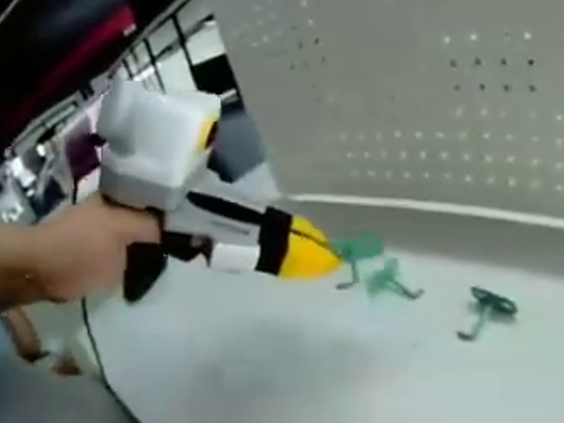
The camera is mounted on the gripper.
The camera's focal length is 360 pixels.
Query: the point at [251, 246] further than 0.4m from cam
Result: no
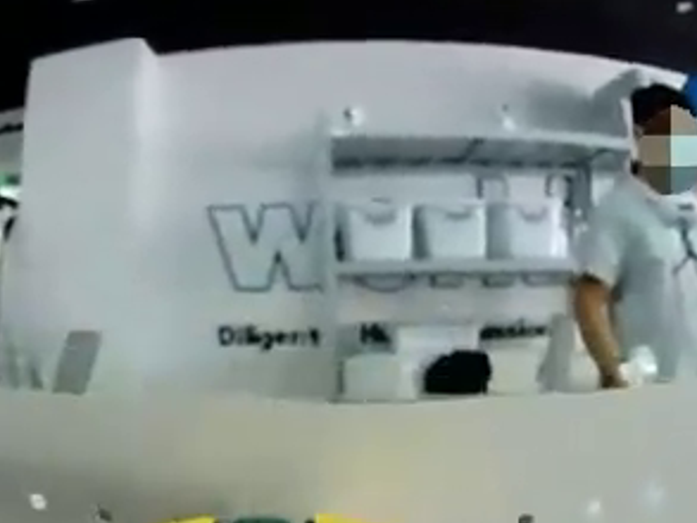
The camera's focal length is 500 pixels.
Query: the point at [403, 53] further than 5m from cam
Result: no
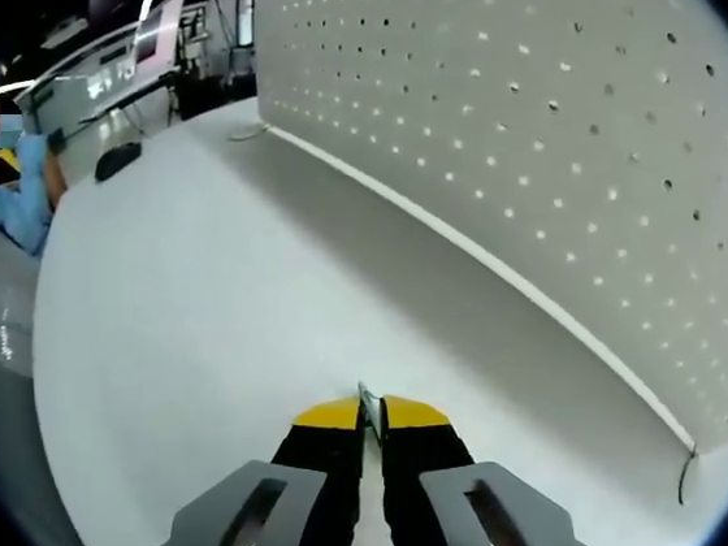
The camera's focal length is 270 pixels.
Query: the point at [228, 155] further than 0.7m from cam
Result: no
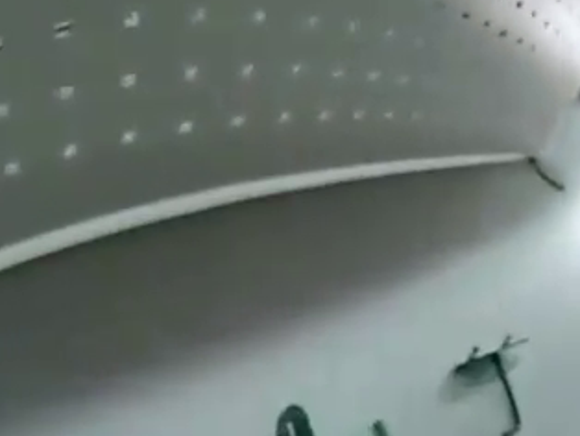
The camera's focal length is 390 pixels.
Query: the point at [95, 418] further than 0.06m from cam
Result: yes
